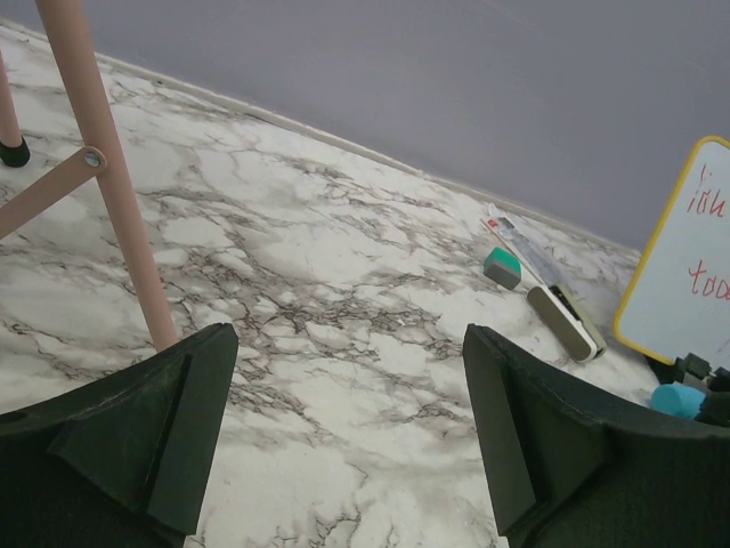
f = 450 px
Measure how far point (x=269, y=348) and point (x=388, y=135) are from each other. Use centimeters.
It comes to 43.8 cm.
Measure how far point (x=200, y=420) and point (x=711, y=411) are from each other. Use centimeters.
It comes to 34.2 cm.
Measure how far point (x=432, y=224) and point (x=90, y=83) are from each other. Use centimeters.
It comes to 46.3 cm.
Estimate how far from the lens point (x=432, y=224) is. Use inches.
Around 23.3 in.
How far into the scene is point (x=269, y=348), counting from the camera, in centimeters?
Roughly 34.0 cm from the viewpoint.
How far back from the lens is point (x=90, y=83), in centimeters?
It's roughly 16.9 cm from the lens.
